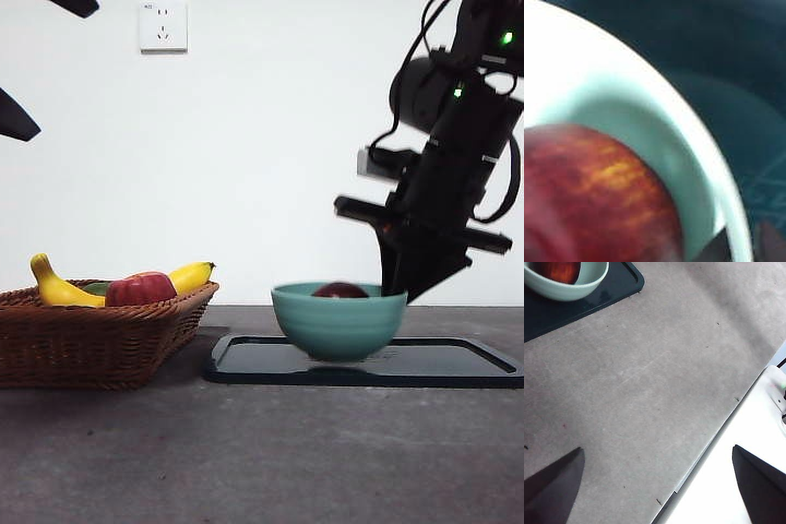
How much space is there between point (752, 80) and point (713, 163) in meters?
0.069

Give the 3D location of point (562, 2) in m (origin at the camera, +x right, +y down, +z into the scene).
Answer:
(-0.028, -0.040, 0.187)

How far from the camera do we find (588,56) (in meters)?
0.128

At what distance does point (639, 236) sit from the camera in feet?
0.419

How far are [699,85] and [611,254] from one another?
6.6cm

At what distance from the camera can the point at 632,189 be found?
13.3 cm

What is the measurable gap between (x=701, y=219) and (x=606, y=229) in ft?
0.084

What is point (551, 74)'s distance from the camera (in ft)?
0.459

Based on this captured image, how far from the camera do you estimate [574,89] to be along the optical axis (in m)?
0.142

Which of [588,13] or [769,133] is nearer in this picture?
[769,133]

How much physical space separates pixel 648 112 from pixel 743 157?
4.2 cm

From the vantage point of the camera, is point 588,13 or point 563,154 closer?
point 563,154

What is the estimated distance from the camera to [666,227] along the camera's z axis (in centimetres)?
13.5

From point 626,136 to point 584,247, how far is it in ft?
0.114

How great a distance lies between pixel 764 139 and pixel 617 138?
0.043 m

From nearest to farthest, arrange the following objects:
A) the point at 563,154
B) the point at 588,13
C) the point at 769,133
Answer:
the point at 563,154 < the point at 769,133 < the point at 588,13

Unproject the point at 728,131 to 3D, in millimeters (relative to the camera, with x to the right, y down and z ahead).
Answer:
(21, 0, 168)

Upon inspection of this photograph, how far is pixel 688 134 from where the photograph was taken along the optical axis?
0.104 meters

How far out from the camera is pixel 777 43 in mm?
164

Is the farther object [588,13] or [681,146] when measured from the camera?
[588,13]

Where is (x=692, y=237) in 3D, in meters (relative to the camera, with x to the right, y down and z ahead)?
(0.009, 0.026, 0.142)

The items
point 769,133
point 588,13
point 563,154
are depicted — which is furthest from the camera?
point 588,13

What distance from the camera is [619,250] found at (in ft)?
0.404
